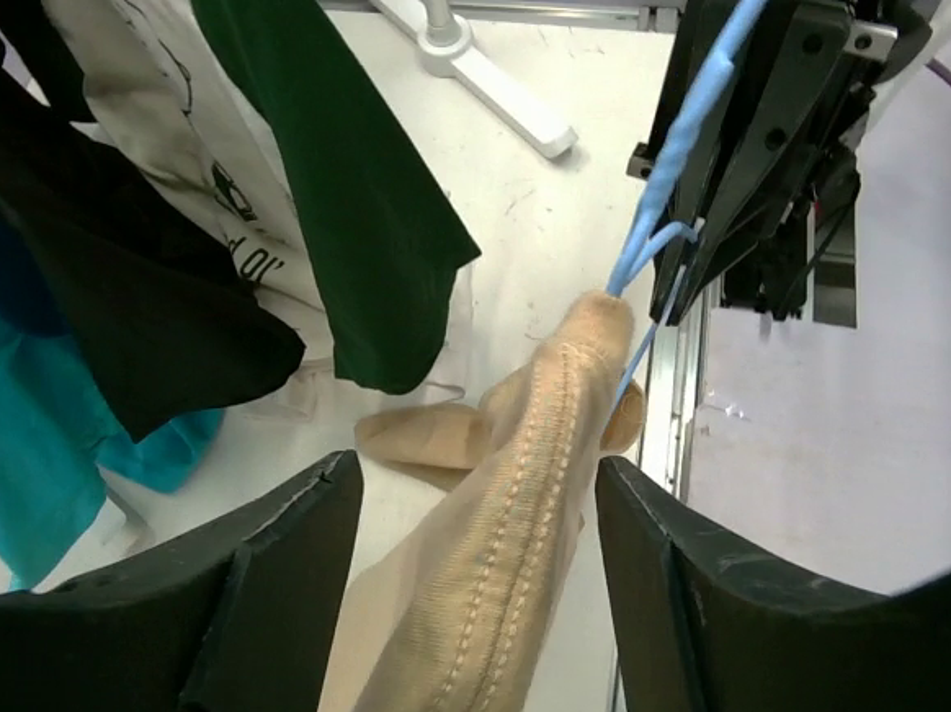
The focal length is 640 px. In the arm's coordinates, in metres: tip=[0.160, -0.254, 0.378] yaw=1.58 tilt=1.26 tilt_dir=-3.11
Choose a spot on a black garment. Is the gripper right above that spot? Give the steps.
Black garment: pixel (175, 338)
Going straight down, the gripper lands at: (528, 595)
Gap right in the image: about -0.177 m
Gap up in the image: about 0.111 m
Image right, in the arm's axes = (cos(yaw), sin(yaw)) = (cos(1.58), sin(1.58)) = (-0.009, 1.000)
Image up, in the arm's axes = (-sin(yaw), cos(yaw)) = (-1.000, -0.009)
Move = gap right * image right + gap up * image up = -0.177 * (-0.009, 1.000) + 0.111 * (-1.000, -0.009) = (-0.109, -0.178) m
Target = tip + move = (0.160, -0.254) + (-0.109, -0.178) = (0.051, -0.432) m
Distance to move = sqrt((-0.109)^2 + (-0.178)^2) = 0.209 m
Lined up (within 0.02 m)? 0.209 >= 0.02, so no
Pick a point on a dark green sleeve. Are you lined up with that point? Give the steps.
Dark green sleeve: pixel (389, 244)
Going straight down, the gripper lands at: (528, 595)
Gap right in the image: about -0.068 m
Gap up in the image: about 0.170 m
Image right, in the arm's axes = (cos(yaw), sin(yaw)) = (cos(1.58), sin(1.58)) = (-0.009, 1.000)
Image up, in the arm's axes = (-sin(yaw), cos(yaw)) = (-1.000, -0.009)
Move = gap right * image right + gap up * image up = -0.068 * (-0.009, 1.000) + 0.170 * (-1.000, -0.009) = (-0.169, -0.070) m
Target = tip + move = (0.160, -0.254) + (-0.169, -0.070) = (-0.009, -0.324) m
Distance to move = sqrt((-0.169)^2 + (-0.070)^2) = 0.183 m
Lined up (within 0.02 m)? 0.183 >= 0.02, so no
